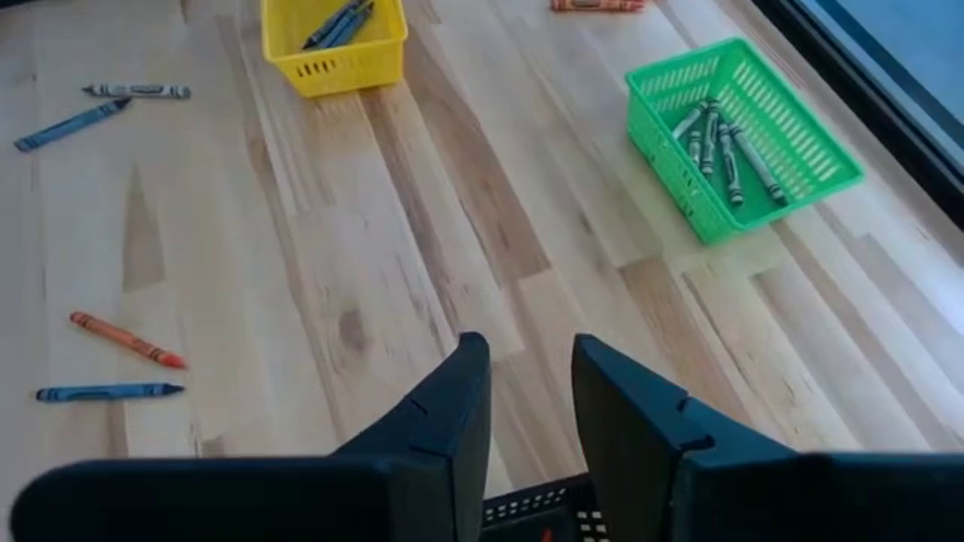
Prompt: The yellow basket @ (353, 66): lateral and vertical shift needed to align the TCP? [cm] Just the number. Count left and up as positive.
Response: [12.6, 7.2]

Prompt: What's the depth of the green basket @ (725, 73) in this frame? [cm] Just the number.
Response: 41.1

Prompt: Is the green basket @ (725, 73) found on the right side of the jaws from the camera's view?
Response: Yes

